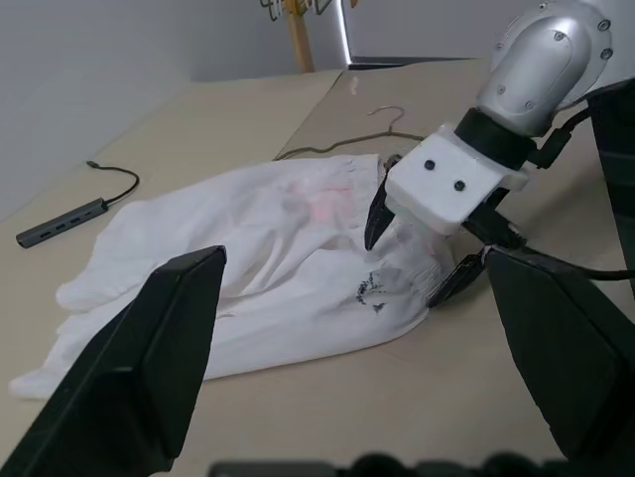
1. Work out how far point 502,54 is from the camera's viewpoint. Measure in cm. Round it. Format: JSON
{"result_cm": 23}
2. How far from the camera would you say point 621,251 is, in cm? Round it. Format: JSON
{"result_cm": 29}
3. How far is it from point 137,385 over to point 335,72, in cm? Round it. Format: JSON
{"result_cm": 81}
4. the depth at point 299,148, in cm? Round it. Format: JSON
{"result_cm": 55}
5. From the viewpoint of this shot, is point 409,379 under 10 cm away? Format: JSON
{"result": false}
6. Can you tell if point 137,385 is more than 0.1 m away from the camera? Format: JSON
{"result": false}
